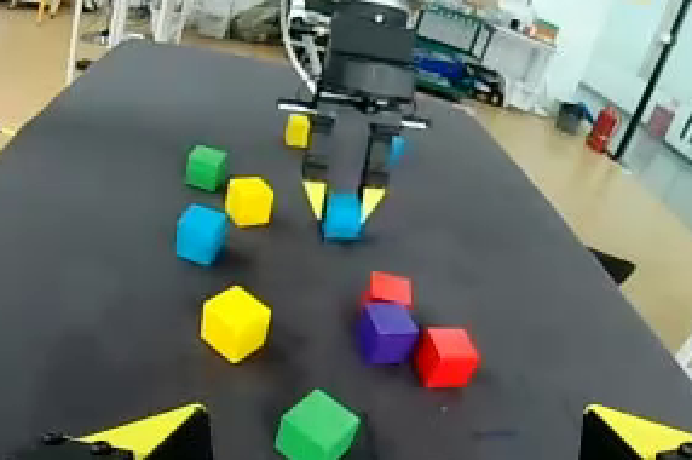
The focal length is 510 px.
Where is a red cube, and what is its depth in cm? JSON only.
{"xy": [443, 349], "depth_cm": 32.8}
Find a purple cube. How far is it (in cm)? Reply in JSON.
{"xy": [385, 325], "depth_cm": 33.0}
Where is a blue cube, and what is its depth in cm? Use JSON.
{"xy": [202, 226], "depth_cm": 35.0}
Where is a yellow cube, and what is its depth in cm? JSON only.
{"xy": [235, 323], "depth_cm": 28.3}
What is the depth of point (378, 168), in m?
0.452
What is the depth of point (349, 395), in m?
0.307
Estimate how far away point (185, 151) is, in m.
0.498
